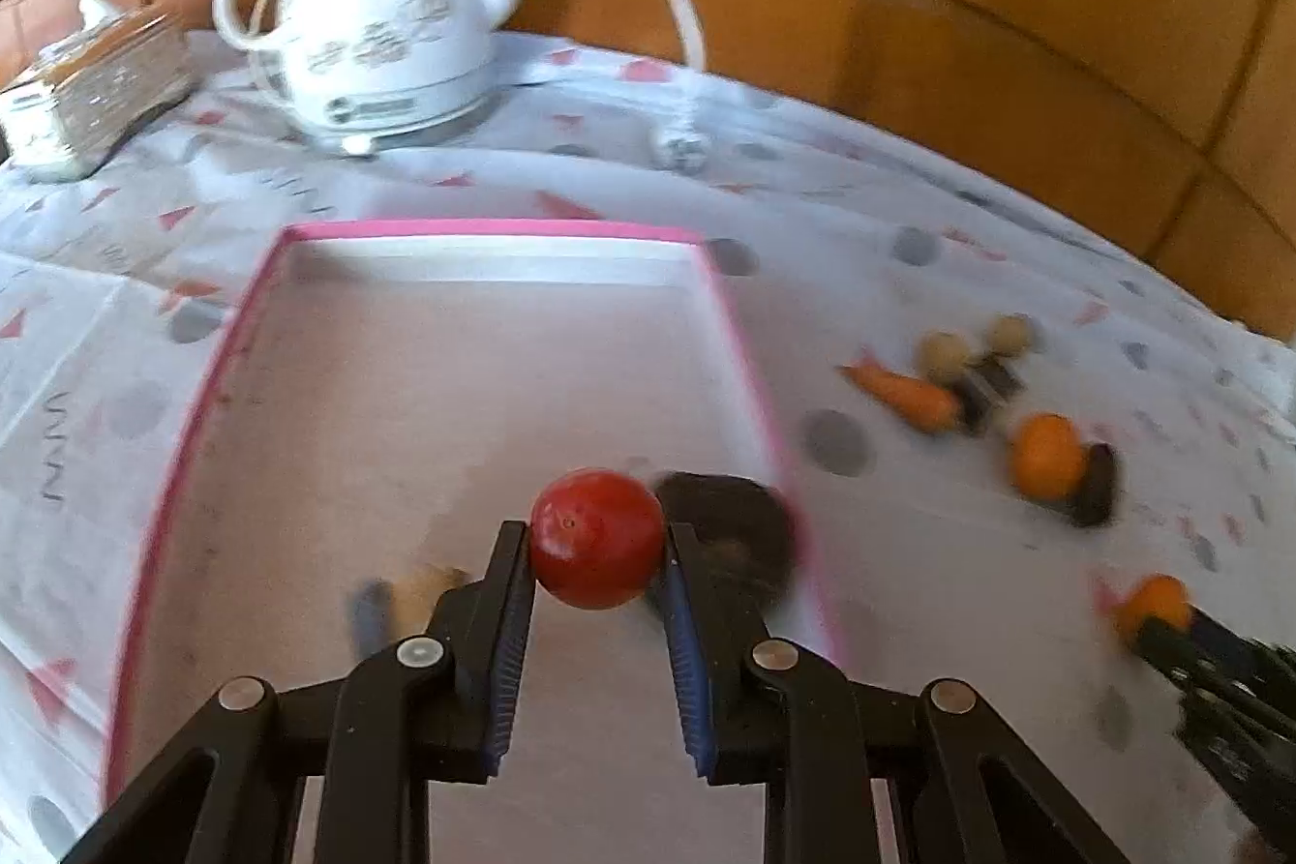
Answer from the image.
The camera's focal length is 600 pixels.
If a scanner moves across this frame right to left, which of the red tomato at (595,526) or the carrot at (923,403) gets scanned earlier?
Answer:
the carrot
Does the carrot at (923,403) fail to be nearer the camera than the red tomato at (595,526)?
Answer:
yes
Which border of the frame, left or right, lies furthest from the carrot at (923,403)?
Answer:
left
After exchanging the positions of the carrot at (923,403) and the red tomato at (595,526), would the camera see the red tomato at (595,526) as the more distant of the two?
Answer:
yes
